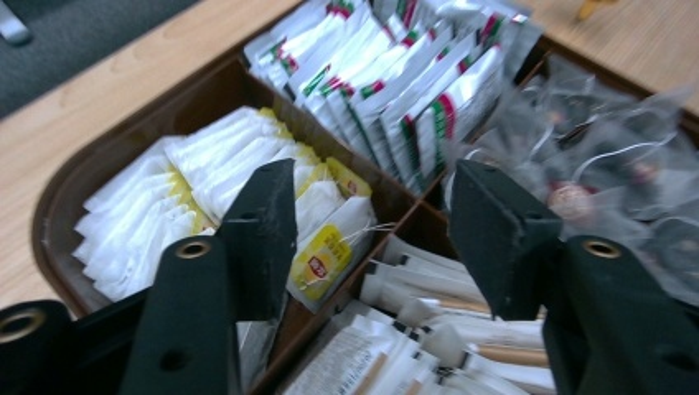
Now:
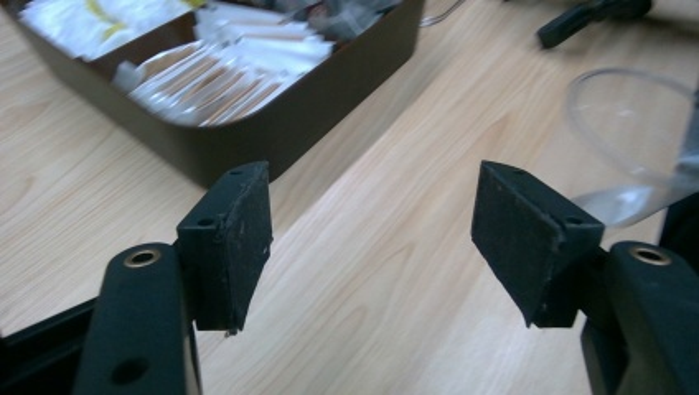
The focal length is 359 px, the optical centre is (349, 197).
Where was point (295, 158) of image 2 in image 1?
out of view
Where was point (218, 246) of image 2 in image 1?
on the gripper
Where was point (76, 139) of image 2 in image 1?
out of view
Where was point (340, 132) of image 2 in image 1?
out of view
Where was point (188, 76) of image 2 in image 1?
out of view
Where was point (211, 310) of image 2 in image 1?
on the gripper
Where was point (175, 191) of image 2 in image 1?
out of view
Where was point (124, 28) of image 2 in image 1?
hidden
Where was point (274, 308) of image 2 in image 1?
out of view
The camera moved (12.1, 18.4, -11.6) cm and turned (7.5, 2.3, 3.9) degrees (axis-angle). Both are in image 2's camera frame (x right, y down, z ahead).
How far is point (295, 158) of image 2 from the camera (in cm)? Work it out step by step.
Match in image 1: out of view, so can't triangulate
Depth by eye ~ 25.0 cm
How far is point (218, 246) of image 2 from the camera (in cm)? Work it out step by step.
Match in image 1: it moves with the camera, so can't triangulate
Depth by eye ~ 7.3 cm
